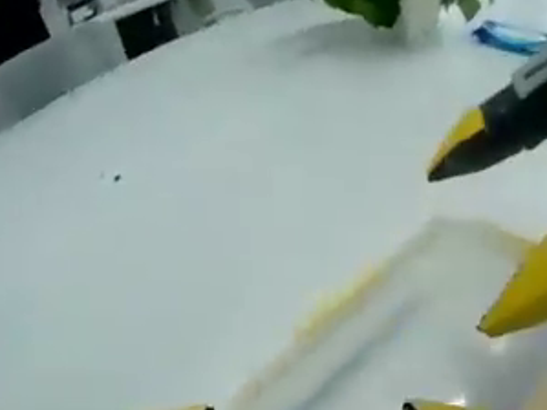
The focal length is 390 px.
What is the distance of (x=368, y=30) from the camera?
2.573 feet

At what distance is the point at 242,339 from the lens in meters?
0.256

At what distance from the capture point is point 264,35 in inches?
34.53

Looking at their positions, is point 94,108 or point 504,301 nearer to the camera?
point 504,301

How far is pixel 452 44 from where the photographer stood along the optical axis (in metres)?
0.646

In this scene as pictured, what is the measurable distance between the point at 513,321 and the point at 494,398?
0.109 metres

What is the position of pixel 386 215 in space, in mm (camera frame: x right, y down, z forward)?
(97, 8, 323)

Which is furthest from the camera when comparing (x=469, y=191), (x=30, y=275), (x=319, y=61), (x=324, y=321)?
(x=319, y=61)

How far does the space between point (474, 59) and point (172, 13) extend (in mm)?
3190

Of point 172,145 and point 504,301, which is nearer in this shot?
point 504,301

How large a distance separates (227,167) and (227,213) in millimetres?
79

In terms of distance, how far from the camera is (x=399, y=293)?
0.259m

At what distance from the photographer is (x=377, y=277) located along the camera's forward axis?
275 mm

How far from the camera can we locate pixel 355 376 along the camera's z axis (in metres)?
0.219

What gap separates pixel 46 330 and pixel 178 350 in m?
0.140

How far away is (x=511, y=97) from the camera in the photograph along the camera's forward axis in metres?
0.164

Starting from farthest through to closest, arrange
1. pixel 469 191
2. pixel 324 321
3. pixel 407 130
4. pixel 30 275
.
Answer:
1. pixel 407 130
2. pixel 30 275
3. pixel 469 191
4. pixel 324 321

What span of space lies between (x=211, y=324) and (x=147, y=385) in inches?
2.57

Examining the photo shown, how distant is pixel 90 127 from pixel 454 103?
23.32 inches

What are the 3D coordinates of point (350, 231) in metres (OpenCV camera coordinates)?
(0.063, 0.022, 0.316)

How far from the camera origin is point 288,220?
0.340 m

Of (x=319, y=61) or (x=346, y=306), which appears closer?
(x=346, y=306)

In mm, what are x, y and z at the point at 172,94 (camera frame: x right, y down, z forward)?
(-181, -198, 659)
